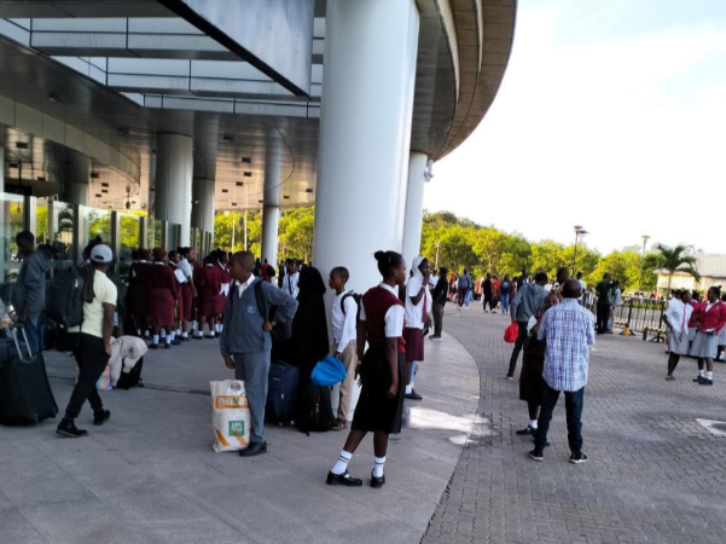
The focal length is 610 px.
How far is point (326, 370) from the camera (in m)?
5.402
